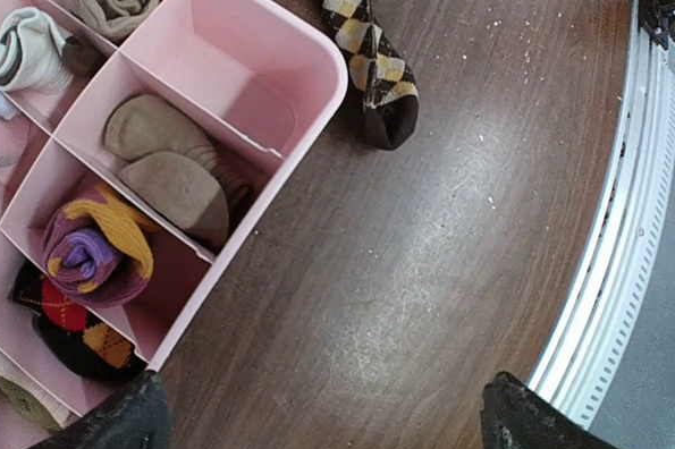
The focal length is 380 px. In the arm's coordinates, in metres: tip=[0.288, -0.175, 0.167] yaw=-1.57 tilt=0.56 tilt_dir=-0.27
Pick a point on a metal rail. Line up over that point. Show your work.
Metal rail: pixel (618, 214)
Spot straight below the gripper: (285, 307)
Gap right in the image ≈ 0.345 m
Gap up in the image ≈ 0.070 m
Image right, in the arm's axes = (cos(yaw), sin(yaw)) = (cos(-1.57), sin(-1.57)) = (0.001, -1.000)
Image up, in the arm's axes = (-sin(yaw), cos(yaw)) = (1.000, 0.001)
Move = gap right · image right + gap up · image up = 0.345 · (0.001, -1.000) + 0.070 · (1.000, 0.001) = (0.070, -0.345) m
Target = tip + move = (0.288, -0.175) + (0.070, -0.345) = (0.358, -0.520) m
Length of the move = √(0.070² + (-0.345)²) = 0.352 m
Lined up already (within 0.02 m)? 0.352 ≥ 0.02, so no
